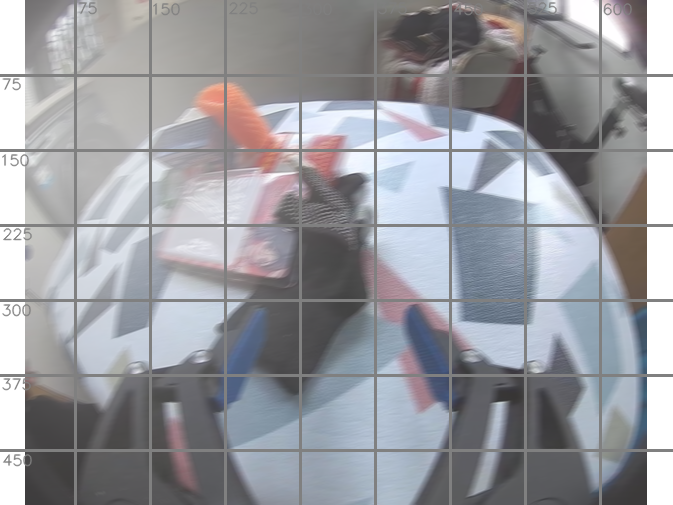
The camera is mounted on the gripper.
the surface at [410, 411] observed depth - 112 mm.
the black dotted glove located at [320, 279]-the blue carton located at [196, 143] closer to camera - The black dotted glove.
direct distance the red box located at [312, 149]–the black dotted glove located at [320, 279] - 135 mm.
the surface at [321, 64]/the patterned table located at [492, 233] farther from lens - The surface at [321, 64].
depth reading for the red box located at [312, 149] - 219 mm.
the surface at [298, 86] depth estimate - 947 mm.
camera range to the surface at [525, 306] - 137 mm.
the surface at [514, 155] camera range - 258 mm.
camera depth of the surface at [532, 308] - 134 mm.
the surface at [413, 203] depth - 211 mm.
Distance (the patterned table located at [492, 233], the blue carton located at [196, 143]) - 309 mm.
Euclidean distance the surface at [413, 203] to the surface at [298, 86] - 1073 mm.
